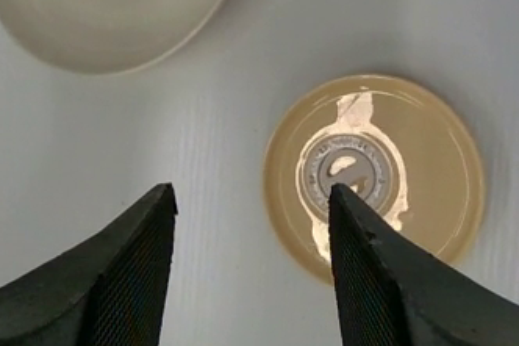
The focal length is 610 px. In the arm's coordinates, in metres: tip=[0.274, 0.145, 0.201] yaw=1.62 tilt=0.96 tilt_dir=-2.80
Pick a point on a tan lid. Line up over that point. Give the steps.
Tan lid: pixel (379, 135)
Going straight down, the gripper lands at: (382, 161)
Offset right in the picture ≈ -0.001 m
Offset up in the picture ≈ 0.013 m
Picture right, in the arm's axes = (cos(yaw), sin(yaw)) = (cos(1.62), sin(1.62)) = (-0.049, 0.999)
Picture up, in the arm's axes = (-sin(yaw), cos(yaw)) = (-0.999, -0.049)
Move = offset right · picture right + offset up · picture up = -0.001 · (-0.049, 0.999) + 0.013 · (-0.999, -0.049) = (-0.013, -0.002) m
New position = tip + move = (0.274, 0.145) + (-0.013, -0.002) = (0.261, 0.143) m
Distance to move = √((-0.013)² + (-0.002)²) = 0.013 m
Already lined up (within 0.02 m)? 0.013 < 0.02, so yes
